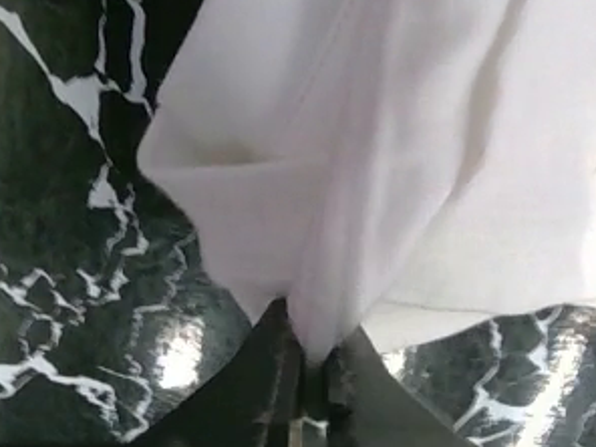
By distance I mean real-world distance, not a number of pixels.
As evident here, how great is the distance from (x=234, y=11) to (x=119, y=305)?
0.067m

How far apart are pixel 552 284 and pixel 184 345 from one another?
89mm

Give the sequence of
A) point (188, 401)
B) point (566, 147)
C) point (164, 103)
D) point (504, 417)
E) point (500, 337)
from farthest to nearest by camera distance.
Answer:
point (504, 417)
point (500, 337)
point (566, 147)
point (164, 103)
point (188, 401)

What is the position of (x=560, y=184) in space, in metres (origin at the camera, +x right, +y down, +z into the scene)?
(0.058, -0.009, 0.172)

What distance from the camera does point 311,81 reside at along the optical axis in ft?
0.474

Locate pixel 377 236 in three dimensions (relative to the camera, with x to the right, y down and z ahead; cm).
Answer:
(1.6, 0.3, 15.7)

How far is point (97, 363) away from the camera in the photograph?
0.565ft

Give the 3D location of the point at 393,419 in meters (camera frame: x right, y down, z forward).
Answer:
(0.011, 0.023, 0.090)

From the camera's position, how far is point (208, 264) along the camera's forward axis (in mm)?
163

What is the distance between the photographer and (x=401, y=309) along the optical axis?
17.8 centimetres

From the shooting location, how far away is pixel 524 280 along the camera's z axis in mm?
185

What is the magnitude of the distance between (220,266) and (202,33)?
50 millimetres

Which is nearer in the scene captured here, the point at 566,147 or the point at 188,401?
the point at 188,401

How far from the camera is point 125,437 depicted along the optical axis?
8.3 centimetres

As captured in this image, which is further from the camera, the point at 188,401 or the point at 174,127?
the point at 174,127

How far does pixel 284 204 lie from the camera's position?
0.153 m

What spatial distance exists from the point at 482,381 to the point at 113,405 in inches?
3.82

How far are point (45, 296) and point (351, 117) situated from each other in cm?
7.1

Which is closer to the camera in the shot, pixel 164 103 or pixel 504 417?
pixel 164 103

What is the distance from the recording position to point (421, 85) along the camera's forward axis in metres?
0.149

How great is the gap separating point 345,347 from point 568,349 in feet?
0.360

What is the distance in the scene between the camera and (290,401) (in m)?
0.107

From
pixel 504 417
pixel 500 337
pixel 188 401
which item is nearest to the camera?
pixel 188 401
